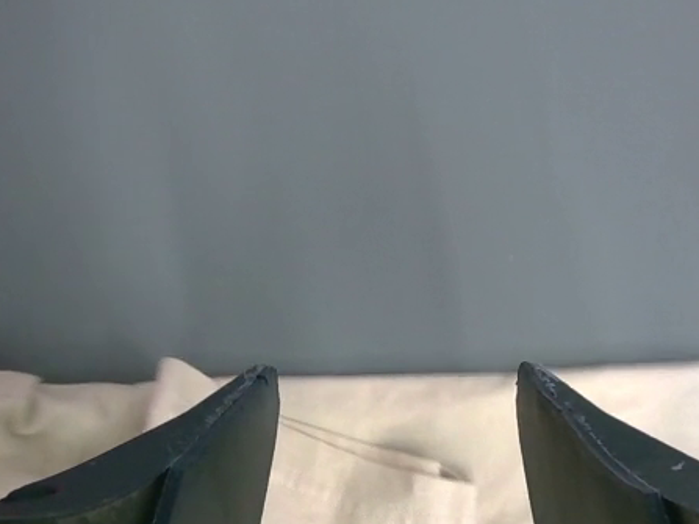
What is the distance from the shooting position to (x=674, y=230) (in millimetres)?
397

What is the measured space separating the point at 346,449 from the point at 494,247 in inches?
5.39

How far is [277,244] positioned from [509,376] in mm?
140

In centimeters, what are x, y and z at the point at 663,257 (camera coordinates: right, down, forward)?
(20.7, -0.3, 38.8)

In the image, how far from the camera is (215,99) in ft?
0.92

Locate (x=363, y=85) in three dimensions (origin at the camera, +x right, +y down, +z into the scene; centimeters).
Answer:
(0.8, -8.9, 31.4)

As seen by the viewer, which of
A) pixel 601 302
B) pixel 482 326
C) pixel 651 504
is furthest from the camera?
pixel 601 302

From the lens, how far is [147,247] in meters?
0.26

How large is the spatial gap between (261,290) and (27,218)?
94mm

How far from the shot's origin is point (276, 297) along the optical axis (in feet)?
0.90

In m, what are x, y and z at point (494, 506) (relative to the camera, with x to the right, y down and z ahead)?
(0.073, 0.123, 0.297)

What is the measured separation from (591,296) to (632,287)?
0.119ft

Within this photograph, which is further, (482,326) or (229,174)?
(482,326)

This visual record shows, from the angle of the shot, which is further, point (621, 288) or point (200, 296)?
point (621, 288)

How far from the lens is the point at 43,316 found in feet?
0.77

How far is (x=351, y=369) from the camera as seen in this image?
28.3 centimetres

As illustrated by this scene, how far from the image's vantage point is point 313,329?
10.98 inches

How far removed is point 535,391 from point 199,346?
6.49 inches

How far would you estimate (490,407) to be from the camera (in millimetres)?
306

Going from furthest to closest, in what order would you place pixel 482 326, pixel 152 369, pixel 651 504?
pixel 482 326 > pixel 152 369 > pixel 651 504

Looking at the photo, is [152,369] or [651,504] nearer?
[651,504]

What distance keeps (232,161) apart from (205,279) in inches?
2.15

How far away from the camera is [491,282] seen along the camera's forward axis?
0.33 m
